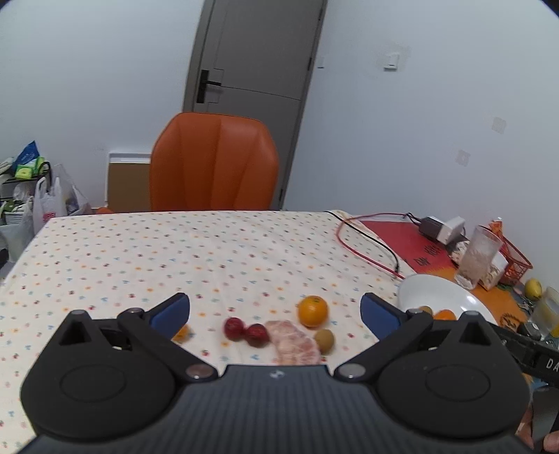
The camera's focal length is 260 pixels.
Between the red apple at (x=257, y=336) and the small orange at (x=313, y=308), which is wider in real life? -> The small orange.
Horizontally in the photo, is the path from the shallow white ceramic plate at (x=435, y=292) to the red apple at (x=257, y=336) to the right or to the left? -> Left.
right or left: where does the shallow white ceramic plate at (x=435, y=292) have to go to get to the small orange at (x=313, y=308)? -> Left.
